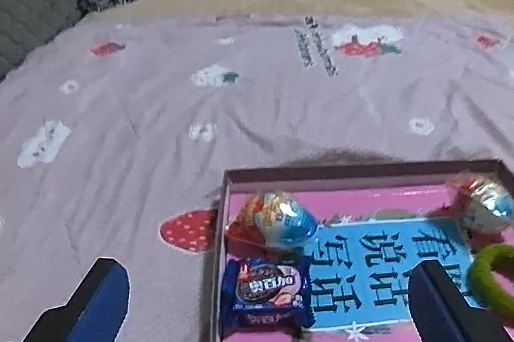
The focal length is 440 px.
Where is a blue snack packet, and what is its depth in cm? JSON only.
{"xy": [261, 294], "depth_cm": 32.2}
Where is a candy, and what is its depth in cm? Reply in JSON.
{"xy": [273, 220], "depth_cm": 36.4}
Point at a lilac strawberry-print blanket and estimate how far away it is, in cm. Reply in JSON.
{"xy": [107, 146], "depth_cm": 51.0}
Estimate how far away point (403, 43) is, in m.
0.765
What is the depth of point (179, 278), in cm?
36.3
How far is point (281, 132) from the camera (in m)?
0.525
